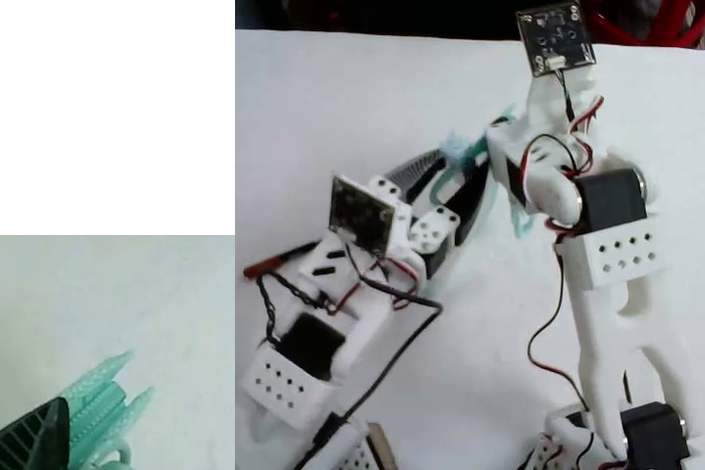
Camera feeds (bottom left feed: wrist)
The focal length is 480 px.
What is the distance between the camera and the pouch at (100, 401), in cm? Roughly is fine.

16 centimetres

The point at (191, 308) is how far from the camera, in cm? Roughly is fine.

36 centimetres

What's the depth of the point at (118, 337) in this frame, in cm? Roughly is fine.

34 centimetres

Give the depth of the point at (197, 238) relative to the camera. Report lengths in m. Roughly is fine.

0.37 metres

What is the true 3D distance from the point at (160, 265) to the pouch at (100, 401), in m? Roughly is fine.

0.22 metres

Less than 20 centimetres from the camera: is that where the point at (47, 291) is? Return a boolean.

False

